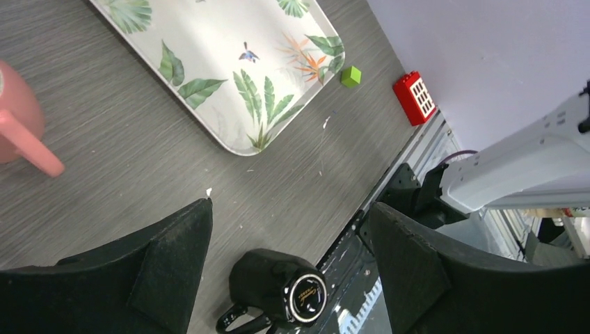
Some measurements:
[request] Would rotating the camera to the right push the pink mug located at column 21, row 114 further from the centre of view?
[reply] yes
[request] A vertical line sweeps across the photo from right to left. Which does it reach last, the small green cube located at column 351, row 73 or the pink mug located at column 21, row 114?
[reply] the pink mug
[request] If the screen darkens row by row starting at the top, which of the black mug located at column 277, row 283 or the handle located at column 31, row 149 goes dark first?
[reply] the handle
[request] Quick one: tapping the small green cube located at column 351, row 73 to move it farther from the handle. right or left side, as seen in the image?
[reply] left
[request] The handle would fall on which page of a book spread, right or left, if the image is printed mirrored?
[reply] right
[request] If a depth map placed the small green cube located at column 351, row 73 at the distance where the handle really is, would the mapped distance for the small green cube located at column 351, row 73 be too low or too high?
[reply] too low
